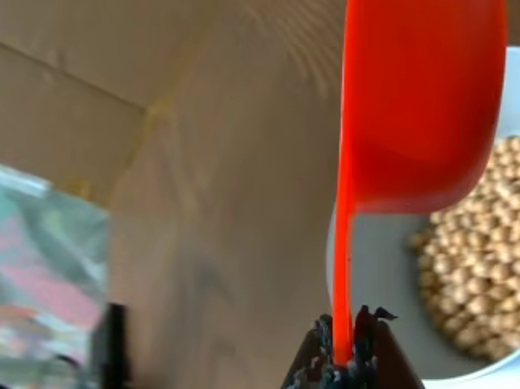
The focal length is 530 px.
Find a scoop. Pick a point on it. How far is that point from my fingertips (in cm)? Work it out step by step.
Where the fingertips would meet: pixel (332, 372), depth ~ 9.5 cm
Scoop: pixel (427, 34), depth ~ 9.5 cm
Forward = object depth - fingertip depth = 9.5 - 9.5 = 0.0 cm
Right of the fingertips ~ 1.7 cm
Down from the fingertips ~ -6.1 cm
Distance = sqrt(forward**2 + right**2 + down**2) = sqrt(0.0**2 + 1.7**2 + (-6.1)**2) = 6.3 cm
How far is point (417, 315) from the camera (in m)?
0.21
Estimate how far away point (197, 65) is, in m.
0.85
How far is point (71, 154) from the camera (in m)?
0.93
